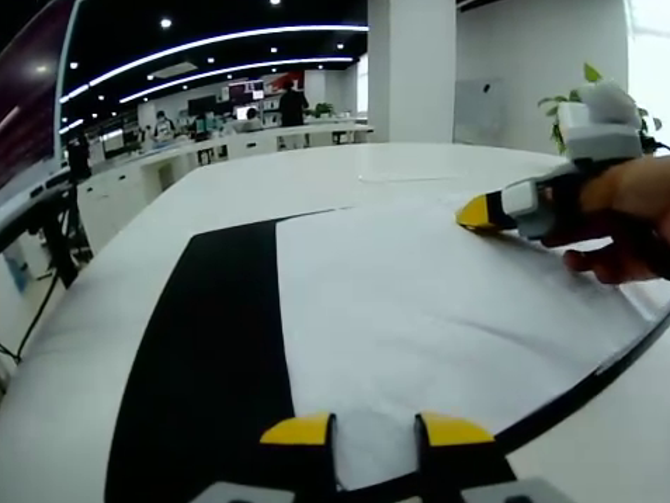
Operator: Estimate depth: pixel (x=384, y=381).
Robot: About 5.2 inches from the camera.
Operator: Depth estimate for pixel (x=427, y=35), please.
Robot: The camera is 87.6 inches from pixel (x=427, y=35).
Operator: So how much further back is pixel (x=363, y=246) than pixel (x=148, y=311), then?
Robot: Estimated 2.2 inches.
